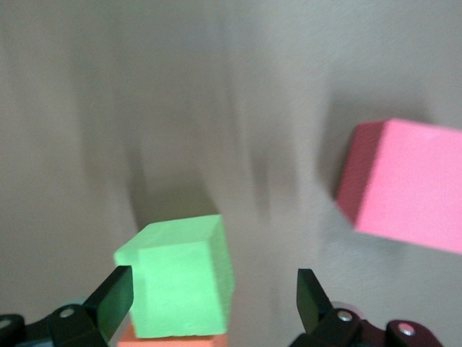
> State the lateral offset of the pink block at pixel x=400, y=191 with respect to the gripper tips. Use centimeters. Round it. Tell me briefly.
Something like 10 cm to the right.
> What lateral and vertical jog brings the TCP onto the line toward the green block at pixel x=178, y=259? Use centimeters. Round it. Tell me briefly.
Adjust 2 cm to the left and 1 cm up.
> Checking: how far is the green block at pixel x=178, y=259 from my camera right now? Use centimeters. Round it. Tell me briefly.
That's 16 cm.
